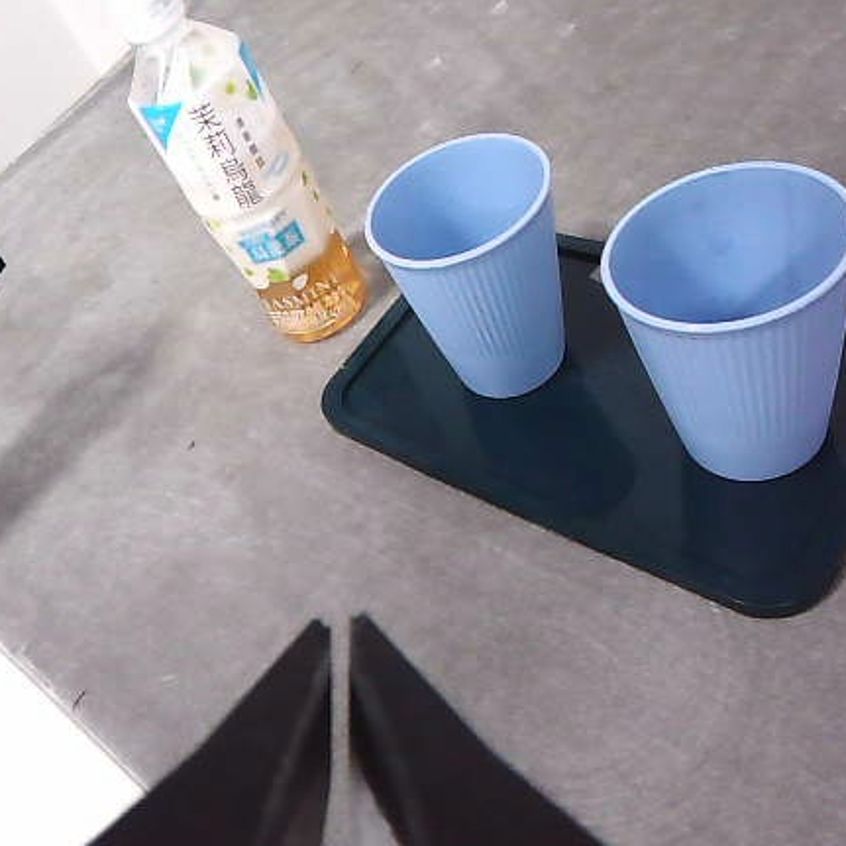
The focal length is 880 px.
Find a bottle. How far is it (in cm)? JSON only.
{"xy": [199, 99], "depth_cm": 40.0}
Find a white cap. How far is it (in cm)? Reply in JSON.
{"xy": [148, 6], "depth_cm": 37.9}
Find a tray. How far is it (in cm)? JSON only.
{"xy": [580, 456], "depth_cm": 40.3}
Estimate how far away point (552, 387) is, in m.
0.433
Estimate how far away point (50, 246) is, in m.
0.728
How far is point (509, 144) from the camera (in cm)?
39.1
